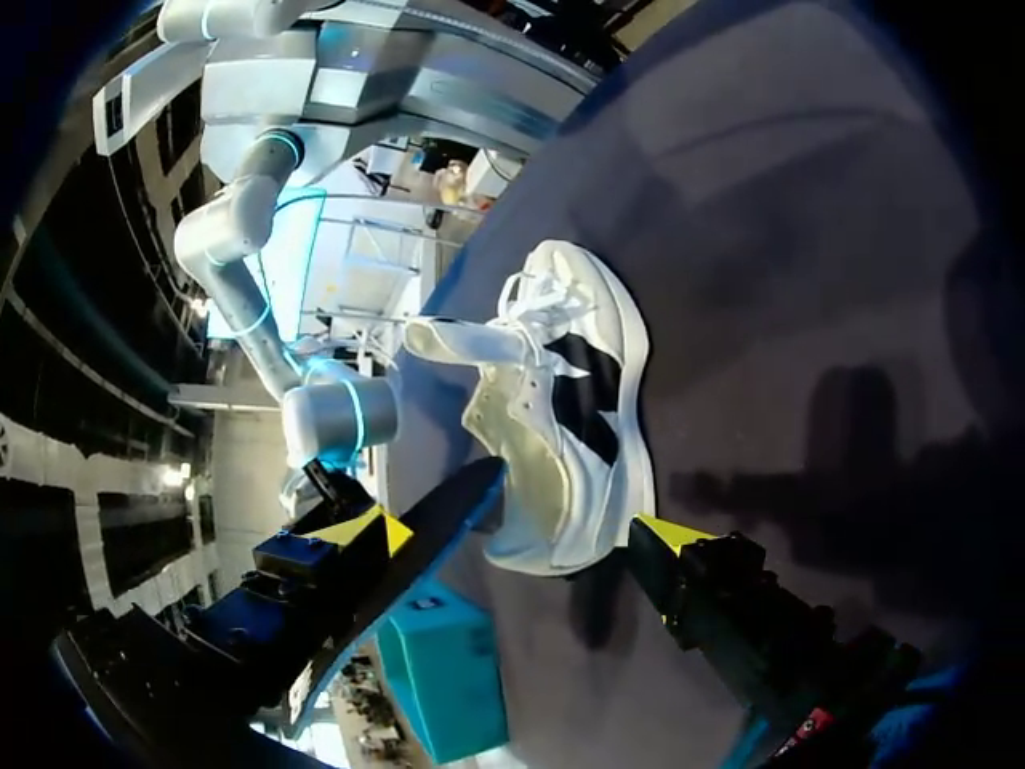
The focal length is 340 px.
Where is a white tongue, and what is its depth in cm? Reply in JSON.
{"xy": [460, 343], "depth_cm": 19.8}
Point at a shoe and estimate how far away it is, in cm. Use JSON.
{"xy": [561, 359], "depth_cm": 23.7}
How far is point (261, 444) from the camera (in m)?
5.048
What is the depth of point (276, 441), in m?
5.189
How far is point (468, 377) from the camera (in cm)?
53.6
